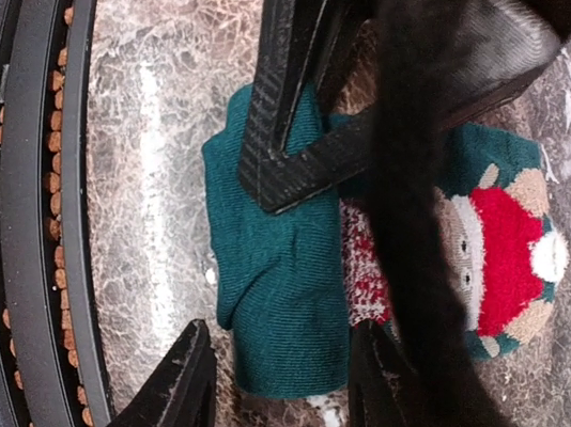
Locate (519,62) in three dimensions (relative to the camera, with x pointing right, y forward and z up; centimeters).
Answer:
(3.8, 4.8, 2.4)

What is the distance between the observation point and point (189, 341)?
6.8 cm

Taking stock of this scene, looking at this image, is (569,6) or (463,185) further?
(463,185)

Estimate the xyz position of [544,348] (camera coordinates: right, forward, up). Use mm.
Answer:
(109, 120, -57)

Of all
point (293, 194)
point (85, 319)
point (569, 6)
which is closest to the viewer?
point (569, 6)

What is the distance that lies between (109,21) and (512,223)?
0.168 meters

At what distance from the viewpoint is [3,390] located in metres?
0.105

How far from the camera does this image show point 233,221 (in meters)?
0.099

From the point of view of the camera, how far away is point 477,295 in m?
0.114

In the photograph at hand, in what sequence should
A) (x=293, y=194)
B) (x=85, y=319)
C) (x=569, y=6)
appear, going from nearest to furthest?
(x=569, y=6), (x=293, y=194), (x=85, y=319)

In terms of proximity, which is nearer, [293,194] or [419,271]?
[293,194]

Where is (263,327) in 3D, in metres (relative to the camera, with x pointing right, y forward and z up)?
(-0.006, 0.091, -0.029)

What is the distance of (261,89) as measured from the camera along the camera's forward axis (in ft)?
0.281

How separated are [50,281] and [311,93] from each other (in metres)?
0.110

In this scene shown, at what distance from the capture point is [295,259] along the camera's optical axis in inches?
3.61

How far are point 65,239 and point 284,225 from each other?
79 mm

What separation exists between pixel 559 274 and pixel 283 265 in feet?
0.347

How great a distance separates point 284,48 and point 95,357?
0.377 ft

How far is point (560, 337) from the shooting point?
12.1cm

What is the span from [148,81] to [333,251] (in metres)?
0.086

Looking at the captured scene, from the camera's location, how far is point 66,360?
0.369 feet

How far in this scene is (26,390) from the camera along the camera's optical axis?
0.106 metres

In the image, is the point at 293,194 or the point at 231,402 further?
the point at 231,402
